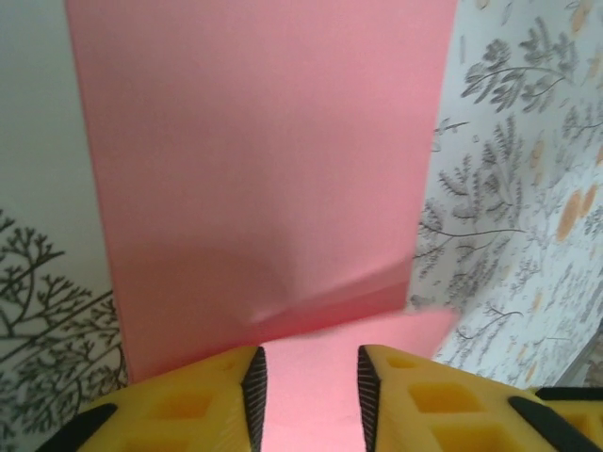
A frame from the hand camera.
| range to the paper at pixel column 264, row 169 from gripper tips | 0.050 m |
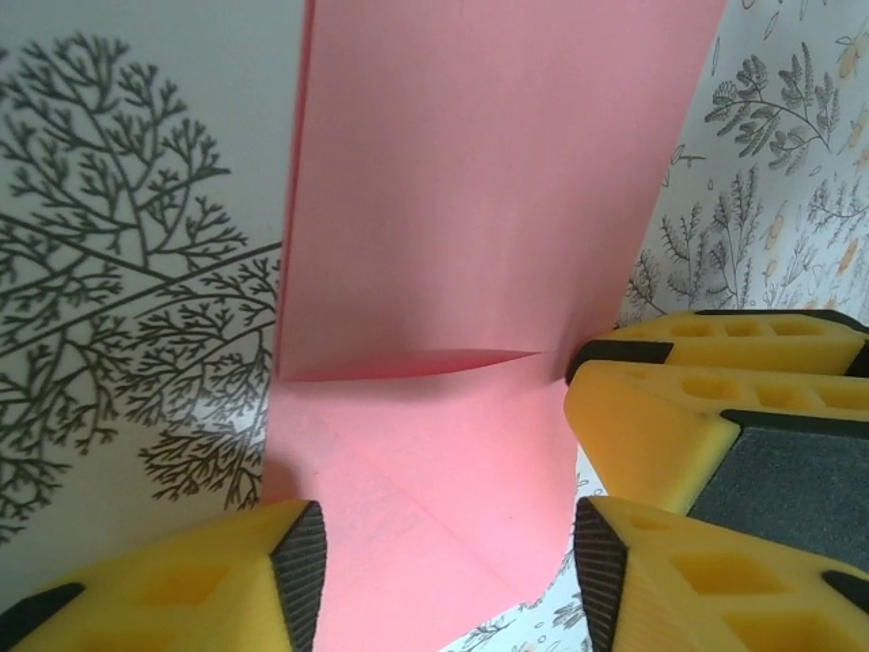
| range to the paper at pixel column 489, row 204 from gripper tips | 0.058 m |
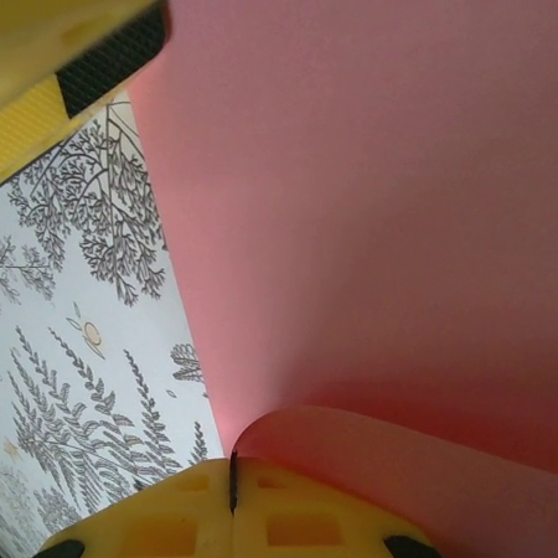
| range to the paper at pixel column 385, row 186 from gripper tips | 0.061 m |
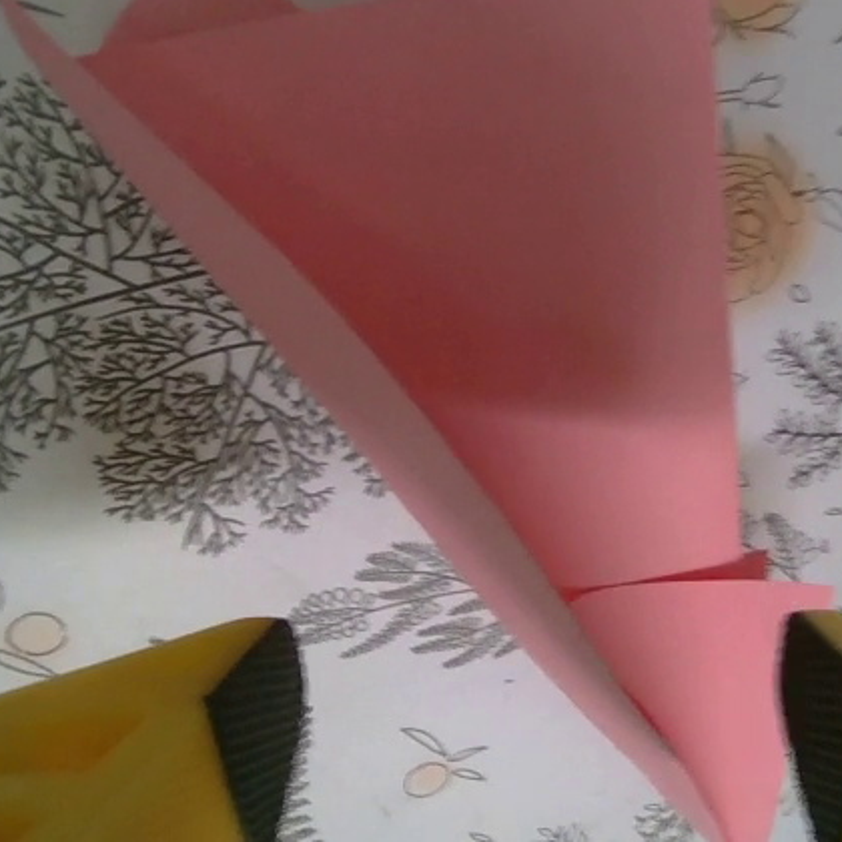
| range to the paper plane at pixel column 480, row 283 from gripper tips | 0.049 m |
